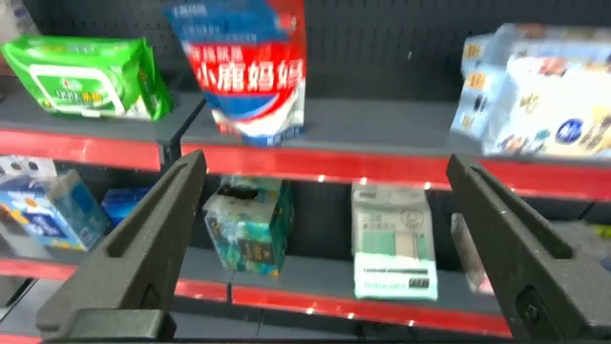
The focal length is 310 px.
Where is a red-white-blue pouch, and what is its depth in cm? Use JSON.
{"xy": [241, 34], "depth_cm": 35.3}
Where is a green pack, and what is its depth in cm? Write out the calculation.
Position in the image: (90, 76)
Endpoints: (86, 116), (88, 39)
Span in pixels = sqrt((88 - 86)^2 + (116 - 39)^2) = 77 px
Real span: about 11.3 cm
Depth = focal length * real span / span in pixels = 310 * 11.3 / 77 = 45.5 cm
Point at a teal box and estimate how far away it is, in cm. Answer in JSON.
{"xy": [52, 204], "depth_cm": 69.9}
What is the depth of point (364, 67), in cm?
62.1
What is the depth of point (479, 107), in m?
0.412
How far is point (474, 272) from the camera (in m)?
0.706
